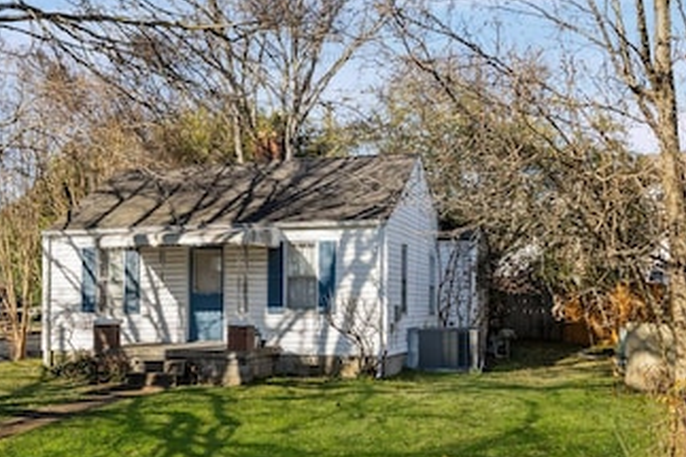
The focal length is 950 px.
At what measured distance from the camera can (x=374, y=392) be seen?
14.8 meters

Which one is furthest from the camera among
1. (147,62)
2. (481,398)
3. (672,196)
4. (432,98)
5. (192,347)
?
(192,347)

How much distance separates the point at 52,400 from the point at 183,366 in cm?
258

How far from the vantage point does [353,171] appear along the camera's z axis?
67.2ft

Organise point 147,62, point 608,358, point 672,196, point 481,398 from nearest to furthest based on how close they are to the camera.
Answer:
point 672,196, point 147,62, point 481,398, point 608,358

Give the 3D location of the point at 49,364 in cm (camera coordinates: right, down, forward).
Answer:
(-617, 286, 1946)

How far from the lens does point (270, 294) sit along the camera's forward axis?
1849 centimetres

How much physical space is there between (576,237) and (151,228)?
43.3 ft

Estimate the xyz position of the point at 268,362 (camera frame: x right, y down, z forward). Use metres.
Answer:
(-1.36, 2.44, 17.23)

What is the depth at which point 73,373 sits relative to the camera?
18.1 metres

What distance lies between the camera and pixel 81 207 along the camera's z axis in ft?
68.5

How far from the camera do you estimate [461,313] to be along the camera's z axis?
75.4 feet

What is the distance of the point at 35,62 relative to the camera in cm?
1055

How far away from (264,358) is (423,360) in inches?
159

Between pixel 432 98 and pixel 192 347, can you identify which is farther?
pixel 192 347

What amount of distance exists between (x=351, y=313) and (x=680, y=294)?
426 inches

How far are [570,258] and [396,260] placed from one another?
10568mm

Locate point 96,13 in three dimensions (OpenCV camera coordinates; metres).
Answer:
(-2.78, -2.42, 10.64)

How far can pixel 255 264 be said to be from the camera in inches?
738

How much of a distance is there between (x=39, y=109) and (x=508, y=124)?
542 cm

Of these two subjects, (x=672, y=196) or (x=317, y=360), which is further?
(x=317, y=360)

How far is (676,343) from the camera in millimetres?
7573
